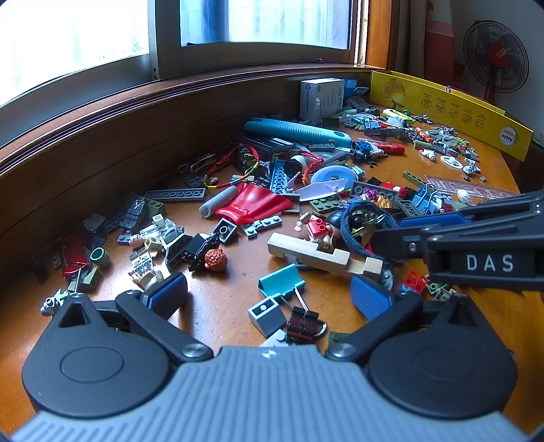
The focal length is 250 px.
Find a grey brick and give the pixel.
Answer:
(266, 315)

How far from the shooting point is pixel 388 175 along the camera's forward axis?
11.03 inches

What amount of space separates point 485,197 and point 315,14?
629mm

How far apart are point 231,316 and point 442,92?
691mm

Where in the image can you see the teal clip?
[281,281]

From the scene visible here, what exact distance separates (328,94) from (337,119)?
2.08 inches

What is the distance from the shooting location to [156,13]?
0.237 meters

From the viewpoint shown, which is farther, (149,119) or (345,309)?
(149,119)

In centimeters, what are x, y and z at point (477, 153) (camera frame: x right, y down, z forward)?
(44.2, -13.2, 39.2)

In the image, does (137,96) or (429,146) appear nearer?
(137,96)

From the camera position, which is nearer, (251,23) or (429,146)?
(429,146)

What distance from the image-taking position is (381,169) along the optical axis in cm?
29.2

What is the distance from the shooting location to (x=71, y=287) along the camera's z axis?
0.135 m

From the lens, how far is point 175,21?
26.7 centimetres

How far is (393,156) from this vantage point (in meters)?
0.328

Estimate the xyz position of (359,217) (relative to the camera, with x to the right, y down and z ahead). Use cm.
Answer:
(6.5, 0.1, 17.7)

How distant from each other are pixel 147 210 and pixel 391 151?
0.324 meters

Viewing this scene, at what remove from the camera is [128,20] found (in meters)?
0.264

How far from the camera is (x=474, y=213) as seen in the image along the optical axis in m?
0.125
